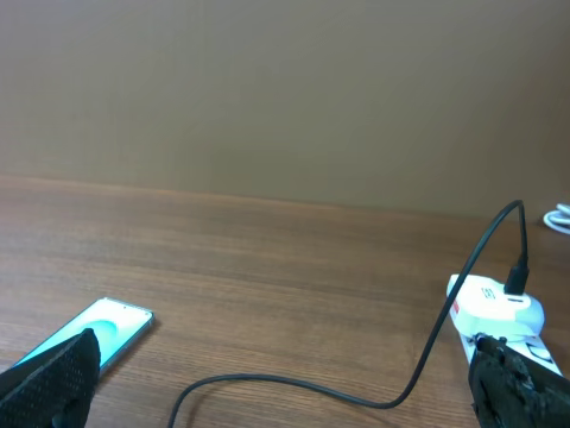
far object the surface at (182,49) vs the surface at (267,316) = The surface at (182,49).
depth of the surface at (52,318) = 37.2 cm.
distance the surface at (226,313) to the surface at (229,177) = 30.8 cm.
